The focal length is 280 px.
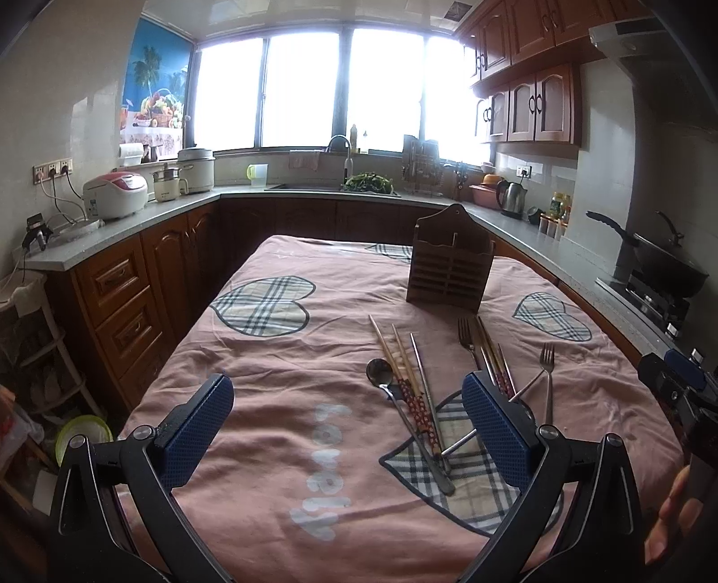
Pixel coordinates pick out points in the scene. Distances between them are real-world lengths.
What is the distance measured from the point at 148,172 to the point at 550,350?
1903 millimetres

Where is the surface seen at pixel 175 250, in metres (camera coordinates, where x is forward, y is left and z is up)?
(1.111, 0.796, 0.208)

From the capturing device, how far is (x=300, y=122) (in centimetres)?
191.6

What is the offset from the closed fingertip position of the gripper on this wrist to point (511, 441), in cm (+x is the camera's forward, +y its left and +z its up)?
(-6.8, -4.9, -0.9)

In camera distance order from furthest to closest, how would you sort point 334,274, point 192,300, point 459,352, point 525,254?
point 192,300 > point 525,254 > point 334,274 > point 459,352

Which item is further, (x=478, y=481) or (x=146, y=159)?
(x=146, y=159)

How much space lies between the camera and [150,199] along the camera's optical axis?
1.256m

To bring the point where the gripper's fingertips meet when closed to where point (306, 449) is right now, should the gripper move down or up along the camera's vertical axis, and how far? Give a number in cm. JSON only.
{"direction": "down", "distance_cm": 10.8}

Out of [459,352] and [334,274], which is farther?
[334,274]

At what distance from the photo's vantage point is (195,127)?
1883 mm

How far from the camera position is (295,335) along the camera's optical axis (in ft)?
1.241

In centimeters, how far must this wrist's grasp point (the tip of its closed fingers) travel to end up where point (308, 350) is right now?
23.0

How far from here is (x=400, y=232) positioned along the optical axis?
1.536m

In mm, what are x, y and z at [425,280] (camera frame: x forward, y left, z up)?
(480, -142, 25)

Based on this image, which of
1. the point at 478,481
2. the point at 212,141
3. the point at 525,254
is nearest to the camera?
the point at 478,481

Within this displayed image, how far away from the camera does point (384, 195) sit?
149.4cm

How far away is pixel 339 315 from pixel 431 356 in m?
0.156

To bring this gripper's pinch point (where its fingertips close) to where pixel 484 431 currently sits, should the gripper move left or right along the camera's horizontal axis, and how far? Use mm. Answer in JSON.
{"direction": "right", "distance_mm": 50}

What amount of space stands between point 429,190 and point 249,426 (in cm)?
187.8

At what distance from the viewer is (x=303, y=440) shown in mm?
234

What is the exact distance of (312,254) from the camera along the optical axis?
681 mm

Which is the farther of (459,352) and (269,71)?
(269,71)

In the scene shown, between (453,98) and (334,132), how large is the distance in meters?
1.061

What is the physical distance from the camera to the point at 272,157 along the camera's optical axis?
1856 mm

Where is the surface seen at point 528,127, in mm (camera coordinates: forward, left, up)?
(1012, -958, 874)

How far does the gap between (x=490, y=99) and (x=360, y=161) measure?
107.9cm

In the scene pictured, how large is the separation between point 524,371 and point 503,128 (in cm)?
163.8
